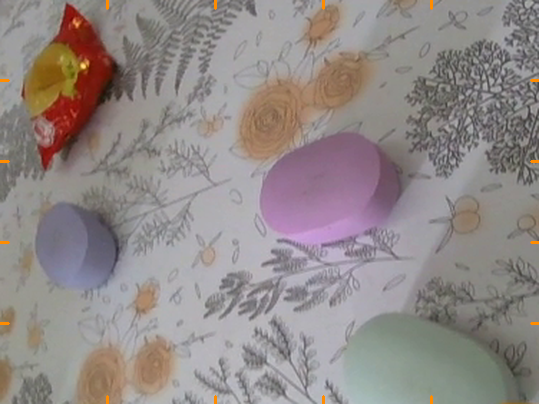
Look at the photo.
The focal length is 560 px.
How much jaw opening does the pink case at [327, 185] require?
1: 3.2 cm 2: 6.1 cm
2
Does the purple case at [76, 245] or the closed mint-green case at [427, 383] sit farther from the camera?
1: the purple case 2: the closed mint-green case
1
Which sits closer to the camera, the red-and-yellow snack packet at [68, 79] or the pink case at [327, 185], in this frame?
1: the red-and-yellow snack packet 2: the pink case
2
